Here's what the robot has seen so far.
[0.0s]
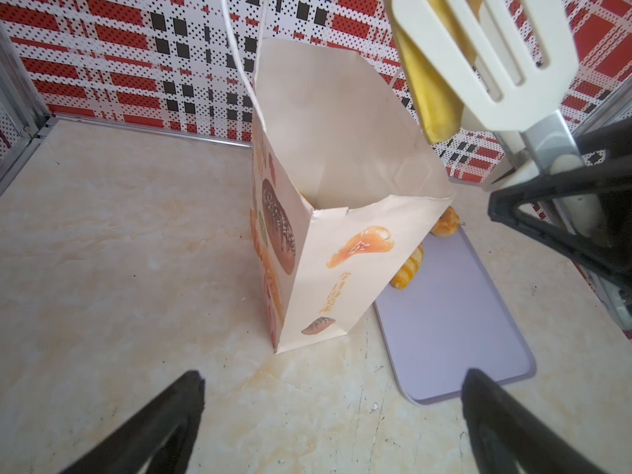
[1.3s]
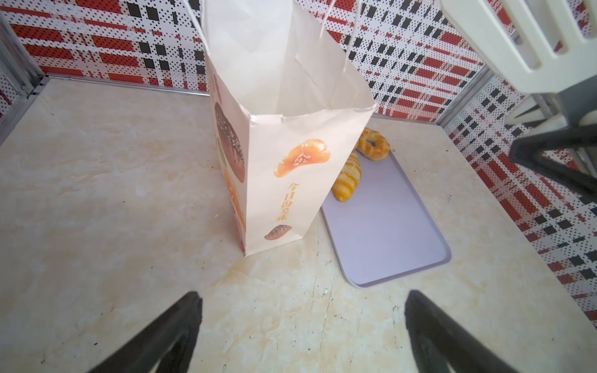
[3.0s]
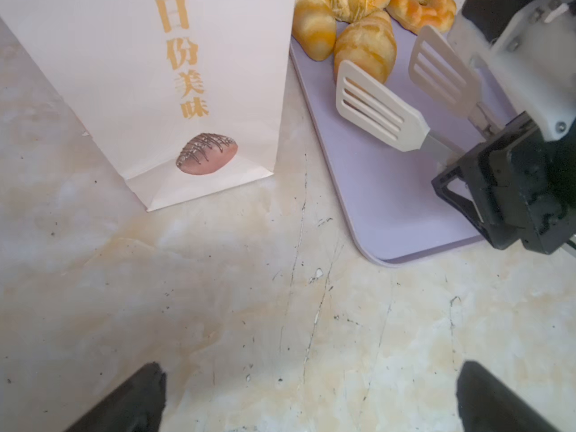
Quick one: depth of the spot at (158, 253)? 24 centimeters
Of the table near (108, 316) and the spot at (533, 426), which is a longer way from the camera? The table near (108, 316)
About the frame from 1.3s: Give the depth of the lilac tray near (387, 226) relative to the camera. 45 centimeters
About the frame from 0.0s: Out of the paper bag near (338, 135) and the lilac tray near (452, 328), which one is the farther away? The lilac tray
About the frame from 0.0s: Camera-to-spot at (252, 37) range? 47 centimeters
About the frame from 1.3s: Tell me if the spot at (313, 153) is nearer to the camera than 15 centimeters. No
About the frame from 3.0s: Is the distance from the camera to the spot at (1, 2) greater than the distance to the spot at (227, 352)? No
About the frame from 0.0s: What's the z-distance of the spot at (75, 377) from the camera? 30 centimeters
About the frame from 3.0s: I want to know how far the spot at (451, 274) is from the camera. 27 centimeters
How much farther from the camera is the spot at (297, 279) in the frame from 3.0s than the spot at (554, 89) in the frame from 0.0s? 13 centimeters
